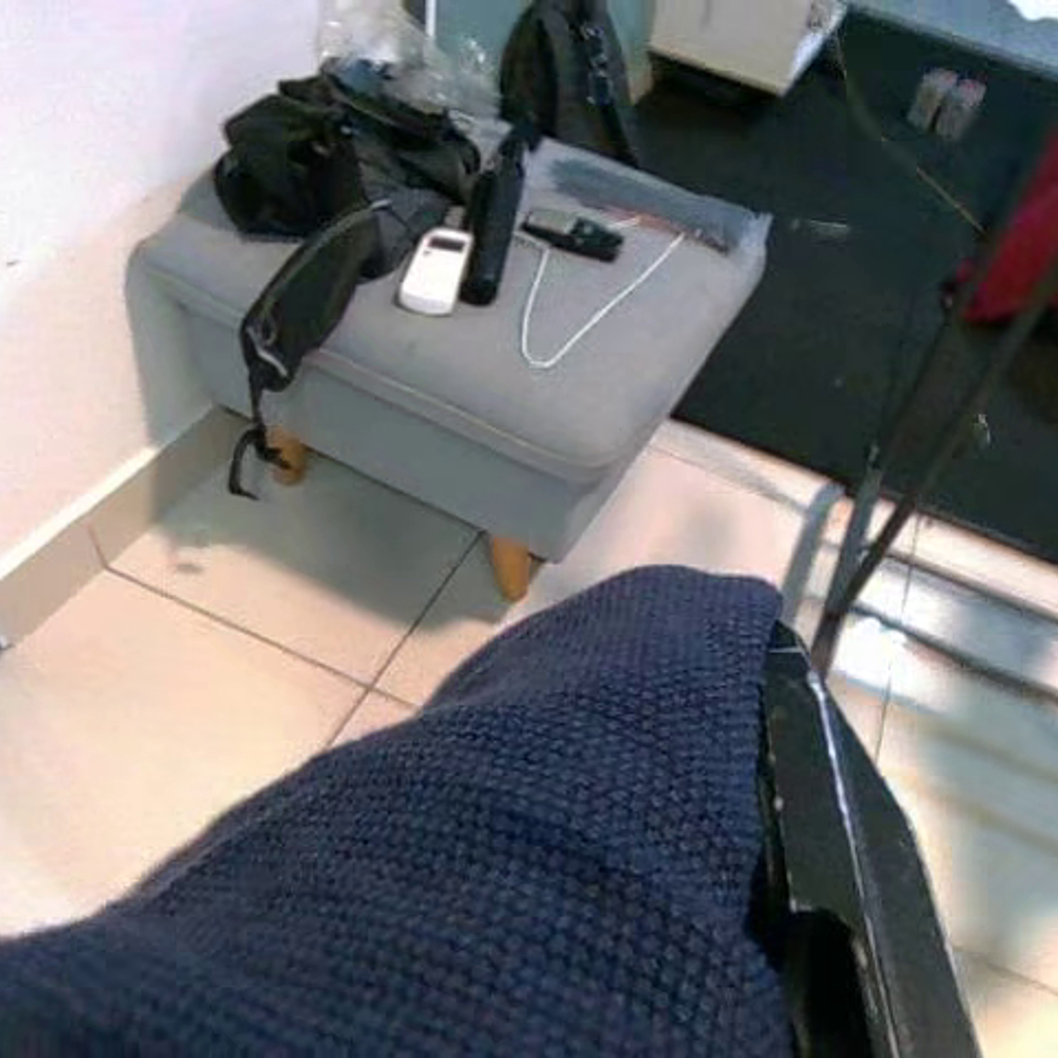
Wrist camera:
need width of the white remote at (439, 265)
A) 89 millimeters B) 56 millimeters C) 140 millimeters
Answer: B
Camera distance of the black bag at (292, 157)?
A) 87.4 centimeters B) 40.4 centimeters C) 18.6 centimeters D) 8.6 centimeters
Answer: A
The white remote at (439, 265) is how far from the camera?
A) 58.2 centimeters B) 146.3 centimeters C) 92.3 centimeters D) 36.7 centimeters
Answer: C
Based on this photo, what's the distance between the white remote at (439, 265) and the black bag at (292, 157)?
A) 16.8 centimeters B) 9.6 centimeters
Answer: A
